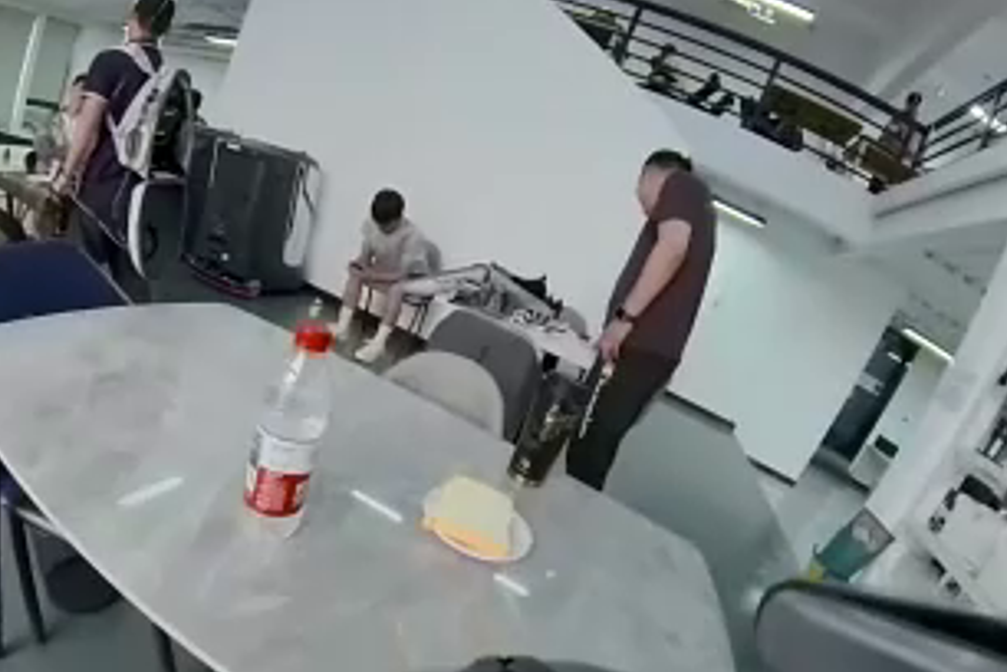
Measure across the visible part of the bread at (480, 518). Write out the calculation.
Real size ≈ 11.5 cm
Opposite edges: (433, 495), (509, 533)
Apparent size = √((509 − 433)² + (533 − 495)²) = 85 px
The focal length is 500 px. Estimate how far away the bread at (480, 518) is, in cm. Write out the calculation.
Distance = focal length × real size / apparent size = 500 × 11.5 / 85 = 67.6 cm
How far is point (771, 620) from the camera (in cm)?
14.5
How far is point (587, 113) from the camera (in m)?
2.92
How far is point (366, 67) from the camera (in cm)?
310.1
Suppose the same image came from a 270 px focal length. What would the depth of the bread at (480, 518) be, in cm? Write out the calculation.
Distance = focal length × real size / apparent size = 270 × 11.5 / 85 = 36.5 cm
